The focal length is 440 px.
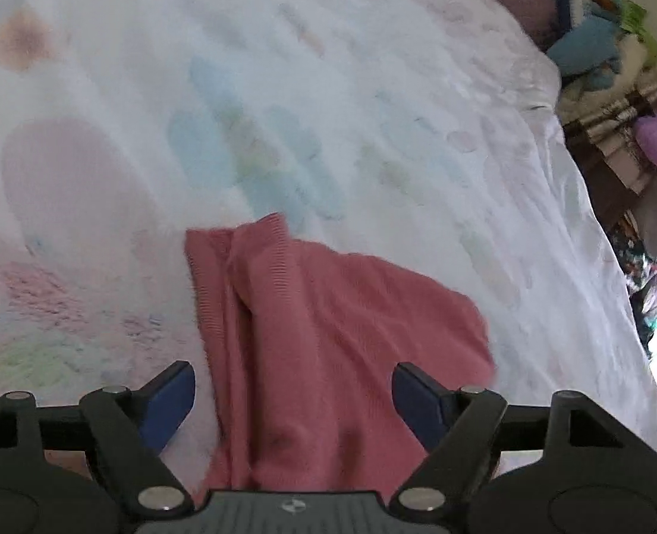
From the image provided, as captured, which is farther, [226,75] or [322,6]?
[322,6]

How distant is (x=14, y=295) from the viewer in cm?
13.7

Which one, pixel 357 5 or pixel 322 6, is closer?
pixel 322 6

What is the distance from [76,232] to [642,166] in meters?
1.994

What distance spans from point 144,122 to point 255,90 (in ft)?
0.415

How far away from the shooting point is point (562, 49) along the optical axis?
1.552m

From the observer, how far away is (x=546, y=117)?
1.218 meters

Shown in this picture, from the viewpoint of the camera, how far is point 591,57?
155.2 cm

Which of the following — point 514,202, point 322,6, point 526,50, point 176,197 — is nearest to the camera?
point 176,197

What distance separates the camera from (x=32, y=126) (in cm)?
17.9

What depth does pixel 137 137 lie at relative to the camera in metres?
0.230

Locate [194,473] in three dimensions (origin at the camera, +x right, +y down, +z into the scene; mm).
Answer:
(-51, 82, 155)

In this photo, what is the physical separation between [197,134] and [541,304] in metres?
0.455

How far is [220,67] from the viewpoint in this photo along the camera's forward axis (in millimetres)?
324

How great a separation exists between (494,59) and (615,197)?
83.4 cm

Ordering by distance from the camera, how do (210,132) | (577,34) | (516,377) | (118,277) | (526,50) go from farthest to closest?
(577,34), (526,50), (516,377), (210,132), (118,277)

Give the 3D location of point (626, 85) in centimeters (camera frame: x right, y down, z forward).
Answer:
(130.2, -76.4, 147.2)

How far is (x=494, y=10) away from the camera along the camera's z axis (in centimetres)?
128.4

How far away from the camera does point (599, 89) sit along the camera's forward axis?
1.567 meters

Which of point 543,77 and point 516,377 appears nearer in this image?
point 516,377

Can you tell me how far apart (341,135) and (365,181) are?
52mm

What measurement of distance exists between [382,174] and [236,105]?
153 mm

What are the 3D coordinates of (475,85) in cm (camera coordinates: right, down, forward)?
(36.5, -43.7, 97.4)
